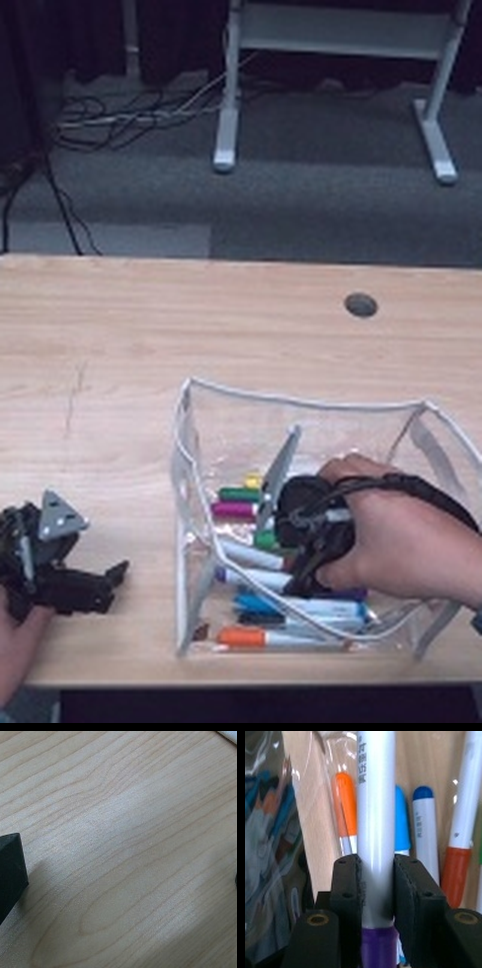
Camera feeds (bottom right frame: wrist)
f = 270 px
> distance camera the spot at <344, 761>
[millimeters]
Roughly 202 mm from the viewpoint.
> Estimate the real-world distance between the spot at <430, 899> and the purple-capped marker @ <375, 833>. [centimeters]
~3.6 cm
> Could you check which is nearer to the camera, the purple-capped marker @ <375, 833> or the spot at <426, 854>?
the purple-capped marker @ <375, 833>
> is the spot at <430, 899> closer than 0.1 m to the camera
yes
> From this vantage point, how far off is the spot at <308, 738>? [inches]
8.0 in from the camera.
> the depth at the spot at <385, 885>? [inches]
About 4.1 in.
